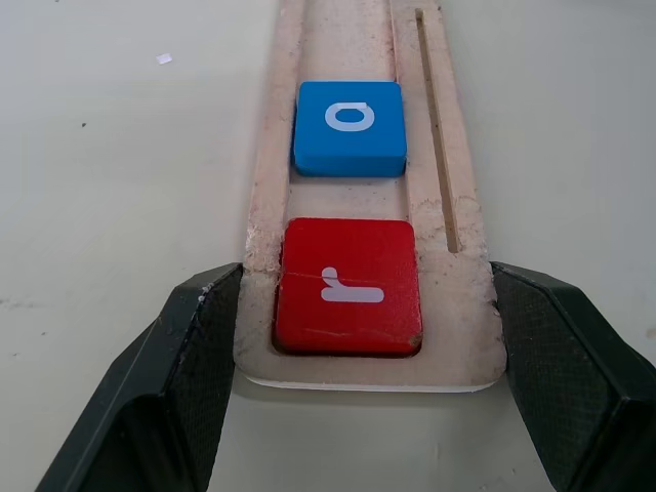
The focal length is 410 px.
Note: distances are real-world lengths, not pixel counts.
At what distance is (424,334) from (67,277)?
96mm

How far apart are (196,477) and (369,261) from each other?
2.18 inches

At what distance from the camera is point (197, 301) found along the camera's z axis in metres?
0.073

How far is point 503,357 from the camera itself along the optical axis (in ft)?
0.293

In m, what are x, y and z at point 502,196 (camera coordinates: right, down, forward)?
(0.053, -0.015, 0.122)

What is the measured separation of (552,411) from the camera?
0.072 metres

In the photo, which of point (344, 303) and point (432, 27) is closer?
point (344, 303)

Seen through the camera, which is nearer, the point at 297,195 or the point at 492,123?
the point at 297,195

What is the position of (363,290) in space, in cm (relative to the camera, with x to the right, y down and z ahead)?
(0.8, 1.0, 9.2)

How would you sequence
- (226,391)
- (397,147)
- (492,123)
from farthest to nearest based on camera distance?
1. (492,123)
2. (397,147)
3. (226,391)

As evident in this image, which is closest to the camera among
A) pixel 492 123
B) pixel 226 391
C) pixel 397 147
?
pixel 226 391

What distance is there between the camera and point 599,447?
61mm

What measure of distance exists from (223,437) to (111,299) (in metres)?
0.048

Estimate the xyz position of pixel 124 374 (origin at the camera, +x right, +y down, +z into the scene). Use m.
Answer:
(-0.031, 0.020, 0.061)

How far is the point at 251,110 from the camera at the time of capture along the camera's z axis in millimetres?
142

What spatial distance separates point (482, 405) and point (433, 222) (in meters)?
0.046

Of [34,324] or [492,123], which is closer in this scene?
[34,324]

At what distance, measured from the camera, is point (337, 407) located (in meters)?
0.094

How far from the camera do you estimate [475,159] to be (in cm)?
12.9

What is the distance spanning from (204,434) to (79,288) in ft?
0.204

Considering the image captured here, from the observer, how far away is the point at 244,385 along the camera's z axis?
95 millimetres

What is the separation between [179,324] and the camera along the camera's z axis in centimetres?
6.8
